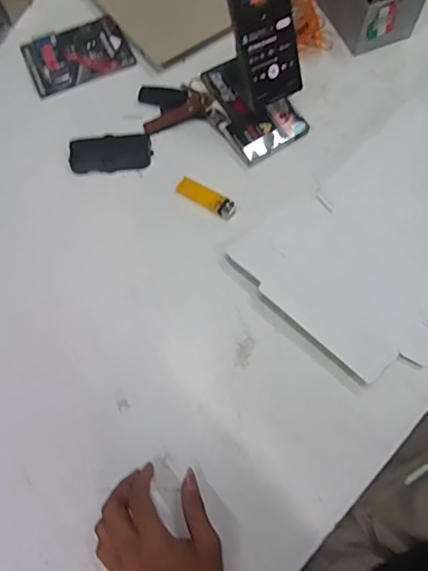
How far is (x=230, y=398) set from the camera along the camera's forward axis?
1.757ft

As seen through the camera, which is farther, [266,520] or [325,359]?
[325,359]

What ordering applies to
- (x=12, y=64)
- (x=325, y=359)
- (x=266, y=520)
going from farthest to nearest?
(x=12, y=64)
(x=325, y=359)
(x=266, y=520)

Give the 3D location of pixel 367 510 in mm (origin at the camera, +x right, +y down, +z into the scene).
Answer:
(170, 248, 561)

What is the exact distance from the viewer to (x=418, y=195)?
0.615m

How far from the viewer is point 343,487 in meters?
0.497

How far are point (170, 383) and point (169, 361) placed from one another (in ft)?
0.078

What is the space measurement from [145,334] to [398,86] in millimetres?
495

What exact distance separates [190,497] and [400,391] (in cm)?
24.2

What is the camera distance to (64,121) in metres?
0.680

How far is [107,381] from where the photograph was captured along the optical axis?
541 mm

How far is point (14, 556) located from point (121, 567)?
0.387 ft

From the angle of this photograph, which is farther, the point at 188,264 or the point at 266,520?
the point at 188,264

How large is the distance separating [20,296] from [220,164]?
0.302 metres

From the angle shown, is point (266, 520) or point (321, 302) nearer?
point (266, 520)

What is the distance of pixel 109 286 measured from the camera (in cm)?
57.6

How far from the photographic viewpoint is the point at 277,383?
0.541 metres

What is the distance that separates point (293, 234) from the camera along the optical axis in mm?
591

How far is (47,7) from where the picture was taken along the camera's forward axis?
75.4cm

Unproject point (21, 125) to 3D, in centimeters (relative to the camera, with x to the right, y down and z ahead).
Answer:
(-27.7, -23.0, 68.4)

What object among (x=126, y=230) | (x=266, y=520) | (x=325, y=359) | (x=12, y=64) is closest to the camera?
(x=266, y=520)

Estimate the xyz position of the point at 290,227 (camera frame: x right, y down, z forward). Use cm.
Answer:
(9.3, -7.1, 59.5)

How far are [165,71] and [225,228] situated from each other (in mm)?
282
